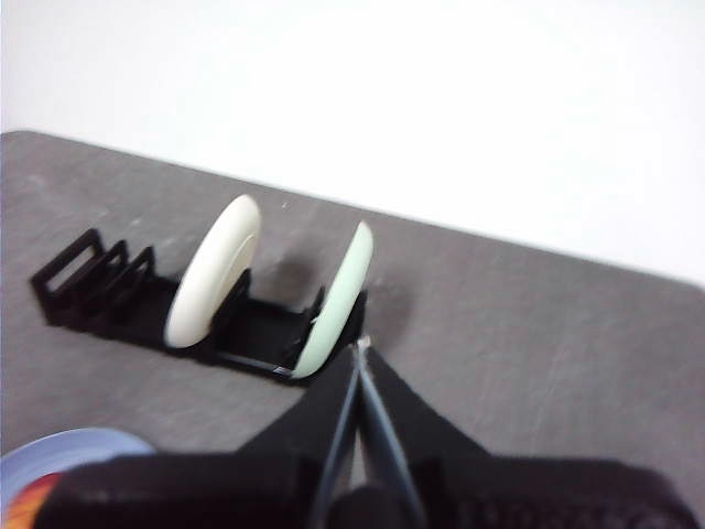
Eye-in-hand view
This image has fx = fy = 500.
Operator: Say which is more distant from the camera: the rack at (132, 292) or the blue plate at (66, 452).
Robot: the rack
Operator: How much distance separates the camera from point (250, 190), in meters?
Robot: 0.928 m
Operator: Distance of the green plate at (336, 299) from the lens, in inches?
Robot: 19.4 in
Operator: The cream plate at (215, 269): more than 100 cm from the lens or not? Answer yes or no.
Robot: no
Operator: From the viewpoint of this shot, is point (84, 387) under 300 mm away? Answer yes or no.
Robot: no
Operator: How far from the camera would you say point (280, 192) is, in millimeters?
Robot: 936 mm
